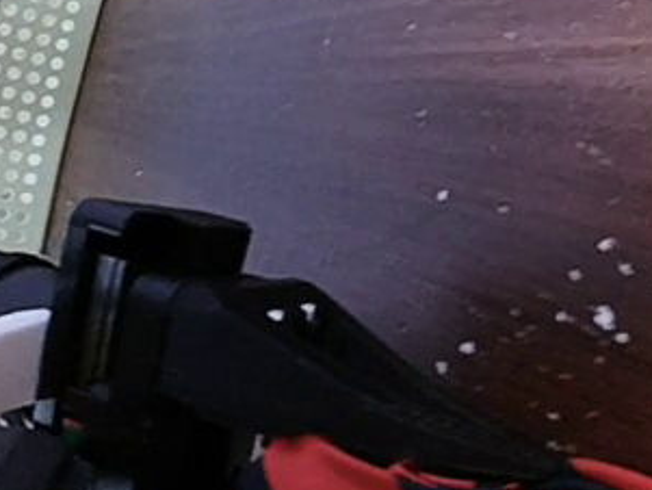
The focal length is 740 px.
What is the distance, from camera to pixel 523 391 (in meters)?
0.160

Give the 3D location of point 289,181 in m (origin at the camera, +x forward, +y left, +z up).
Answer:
(0.257, 0.013, 0.022)

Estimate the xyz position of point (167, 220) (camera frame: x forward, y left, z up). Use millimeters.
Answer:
(145, 32, 5)

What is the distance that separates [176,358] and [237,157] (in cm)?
17.4

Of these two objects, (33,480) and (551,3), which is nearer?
(33,480)

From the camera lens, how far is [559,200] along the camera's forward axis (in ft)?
0.525

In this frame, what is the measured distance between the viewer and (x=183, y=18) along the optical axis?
0.375 metres

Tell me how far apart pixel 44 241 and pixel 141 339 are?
1.476ft

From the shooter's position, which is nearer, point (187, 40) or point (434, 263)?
point (434, 263)

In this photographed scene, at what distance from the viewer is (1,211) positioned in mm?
520

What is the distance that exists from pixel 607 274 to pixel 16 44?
0.478m

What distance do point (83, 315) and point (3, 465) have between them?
5.5 cm

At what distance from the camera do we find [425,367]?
18.8 cm

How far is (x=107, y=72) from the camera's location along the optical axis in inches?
18.91

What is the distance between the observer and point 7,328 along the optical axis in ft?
0.421

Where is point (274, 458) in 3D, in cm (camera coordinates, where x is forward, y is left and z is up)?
(12.1, 0.9, -3.6)

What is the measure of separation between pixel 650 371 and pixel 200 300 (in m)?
0.088

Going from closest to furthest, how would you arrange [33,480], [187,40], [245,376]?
[33,480] < [245,376] < [187,40]

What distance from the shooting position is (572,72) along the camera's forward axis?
162 mm

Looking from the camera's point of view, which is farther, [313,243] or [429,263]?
[313,243]

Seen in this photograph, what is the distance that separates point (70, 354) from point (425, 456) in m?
0.070

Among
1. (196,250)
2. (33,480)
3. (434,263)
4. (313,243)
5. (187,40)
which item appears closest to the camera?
(33,480)

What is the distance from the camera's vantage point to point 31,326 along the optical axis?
136mm
